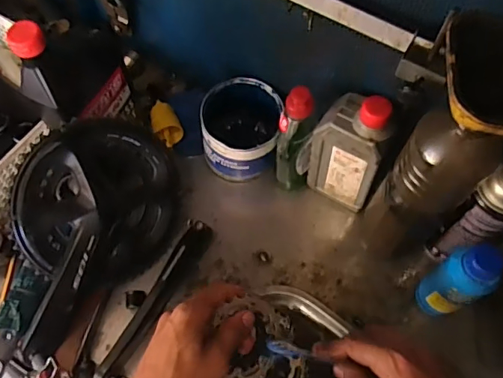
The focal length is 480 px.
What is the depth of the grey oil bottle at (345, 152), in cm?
55.8
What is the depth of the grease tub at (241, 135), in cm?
63.3
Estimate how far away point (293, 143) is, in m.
0.565
